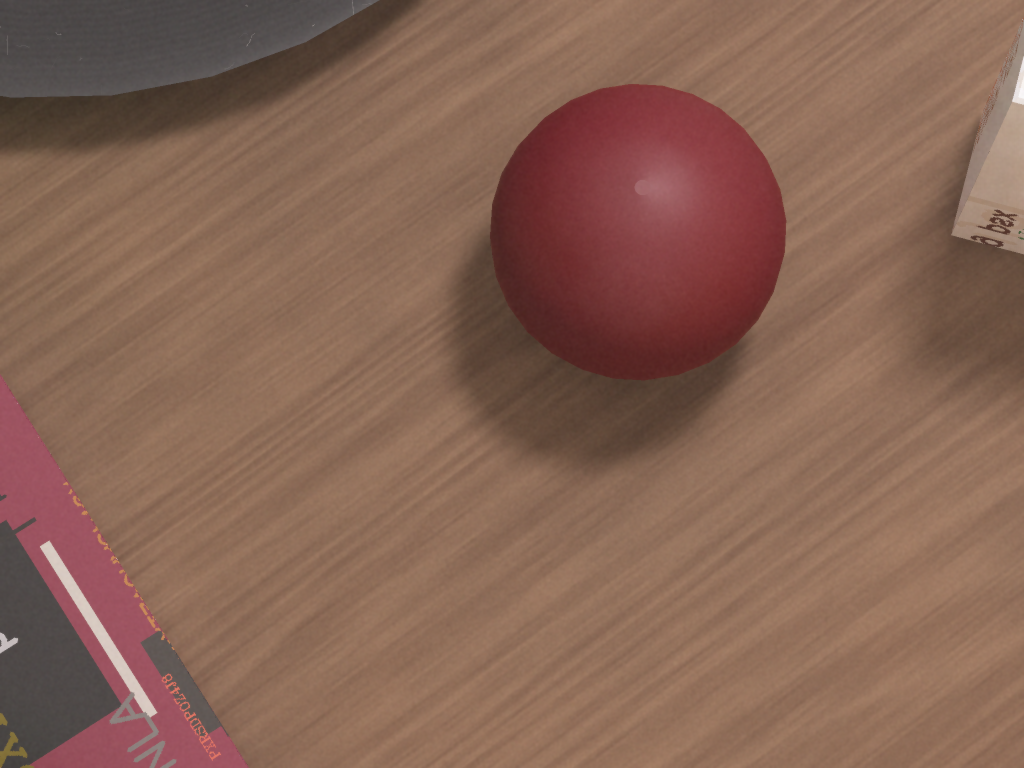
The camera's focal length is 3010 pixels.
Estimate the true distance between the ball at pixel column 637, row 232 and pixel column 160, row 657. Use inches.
Approx. 4.8 inches
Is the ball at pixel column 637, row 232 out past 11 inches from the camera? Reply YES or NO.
YES
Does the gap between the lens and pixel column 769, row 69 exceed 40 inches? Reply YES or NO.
NO
